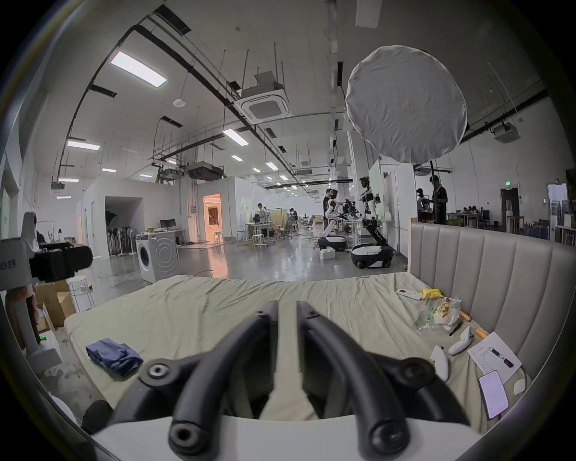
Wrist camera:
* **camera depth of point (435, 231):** 0.67 meters
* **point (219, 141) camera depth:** 6.92 meters
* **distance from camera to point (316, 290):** 0.95 meters
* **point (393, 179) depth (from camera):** 3.08 meters
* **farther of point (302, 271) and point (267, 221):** Point (267, 221)
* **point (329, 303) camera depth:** 0.78 meters
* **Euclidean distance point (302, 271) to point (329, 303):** 2.15 meters
